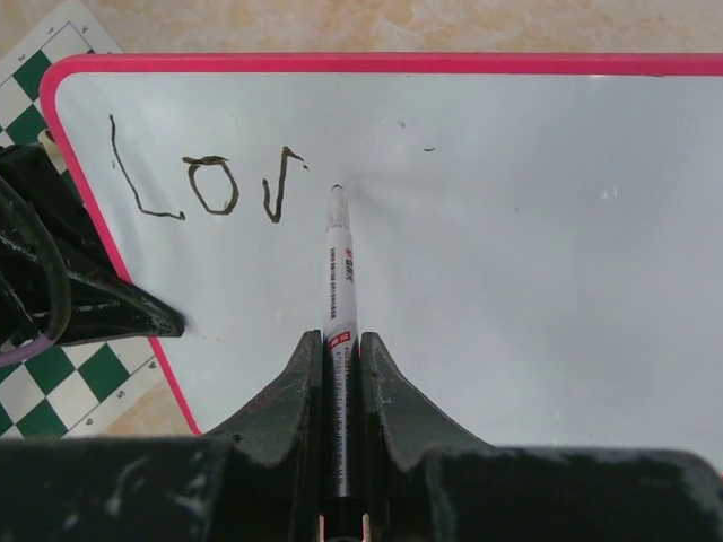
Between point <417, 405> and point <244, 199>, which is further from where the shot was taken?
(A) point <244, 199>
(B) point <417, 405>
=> A
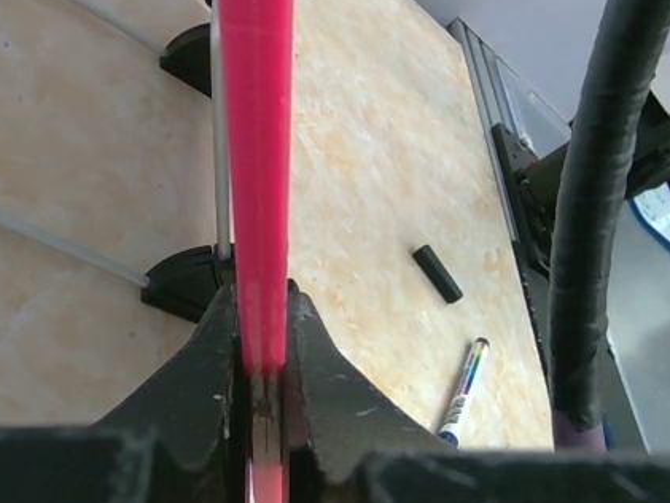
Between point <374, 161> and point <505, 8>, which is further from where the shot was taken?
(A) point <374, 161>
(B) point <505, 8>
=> B
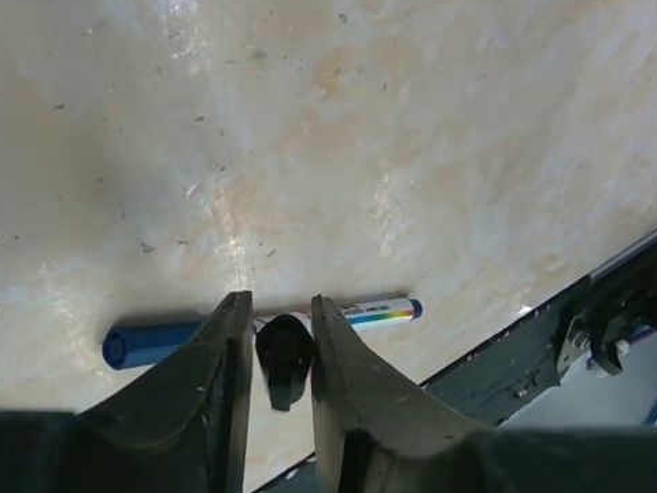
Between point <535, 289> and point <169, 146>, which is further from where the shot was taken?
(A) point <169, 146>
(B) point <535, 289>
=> B
